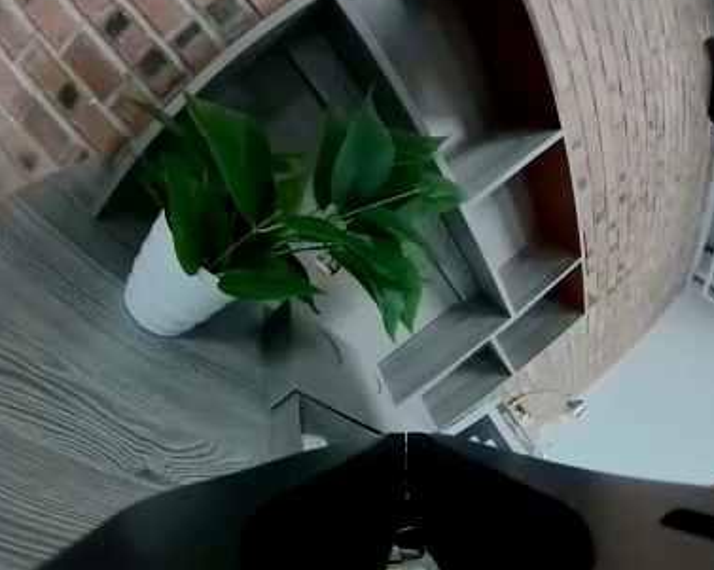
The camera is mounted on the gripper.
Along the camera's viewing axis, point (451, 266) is 58.1 cm out.
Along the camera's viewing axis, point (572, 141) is 51.3 cm out.
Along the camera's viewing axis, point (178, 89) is 33.2 cm out.
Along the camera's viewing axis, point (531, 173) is 49.3 cm out.
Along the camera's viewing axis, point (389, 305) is 25.2 cm out.
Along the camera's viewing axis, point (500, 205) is 55.0 cm out.
